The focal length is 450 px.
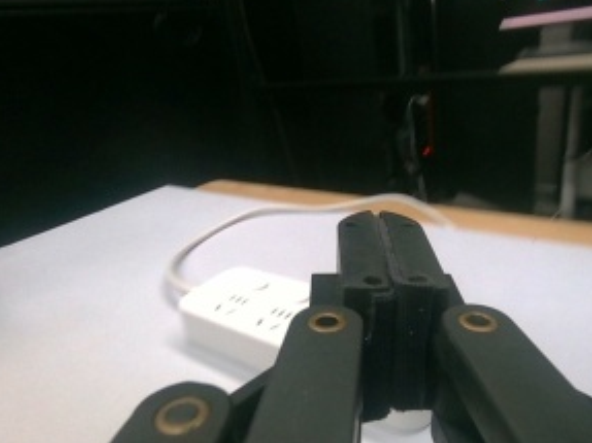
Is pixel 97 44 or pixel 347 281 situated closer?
pixel 347 281

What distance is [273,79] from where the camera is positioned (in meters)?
1.70

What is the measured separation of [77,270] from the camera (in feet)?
1.67

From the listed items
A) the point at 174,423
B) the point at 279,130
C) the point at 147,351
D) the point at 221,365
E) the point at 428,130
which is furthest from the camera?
the point at 428,130

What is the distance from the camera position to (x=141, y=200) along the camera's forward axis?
0.74 m

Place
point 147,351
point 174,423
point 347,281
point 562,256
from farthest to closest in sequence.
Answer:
1. point 562,256
2. point 147,351
3. point 347,281
4. point 174,423

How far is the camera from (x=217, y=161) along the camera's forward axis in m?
1.59

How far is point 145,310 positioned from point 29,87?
93.2 cm

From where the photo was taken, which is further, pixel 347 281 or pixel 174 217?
pixel 174 217

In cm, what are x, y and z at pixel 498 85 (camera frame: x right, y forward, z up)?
(50.9, 109.2, 34.3)

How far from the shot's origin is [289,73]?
1.70 meters

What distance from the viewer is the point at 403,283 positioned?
0.08m

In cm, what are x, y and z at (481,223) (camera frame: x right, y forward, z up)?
(21.2, 49.7, -0.2)

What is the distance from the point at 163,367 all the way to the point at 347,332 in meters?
0.29

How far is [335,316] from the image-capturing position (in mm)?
73

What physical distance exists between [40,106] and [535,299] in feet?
3.83

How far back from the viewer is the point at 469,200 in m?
2.18

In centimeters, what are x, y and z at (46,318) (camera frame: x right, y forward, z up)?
(-22.2, 41.5, -8.7)

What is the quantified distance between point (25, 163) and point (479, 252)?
1.08 metres

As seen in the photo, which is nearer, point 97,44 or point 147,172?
point 97,44

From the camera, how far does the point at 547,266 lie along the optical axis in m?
0.37

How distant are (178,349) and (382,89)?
3.635ft

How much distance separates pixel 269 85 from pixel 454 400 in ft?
5.26
